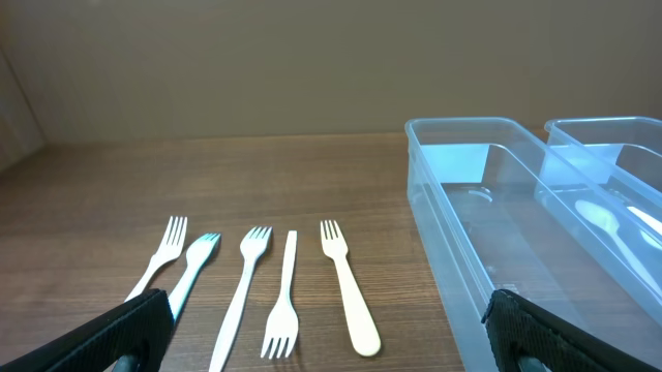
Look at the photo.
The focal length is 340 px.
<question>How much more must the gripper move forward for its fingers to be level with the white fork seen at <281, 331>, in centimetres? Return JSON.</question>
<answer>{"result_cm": 12.4}</answer>
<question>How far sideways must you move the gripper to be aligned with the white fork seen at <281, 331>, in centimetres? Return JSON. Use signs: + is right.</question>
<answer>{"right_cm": -4.1}</answer>
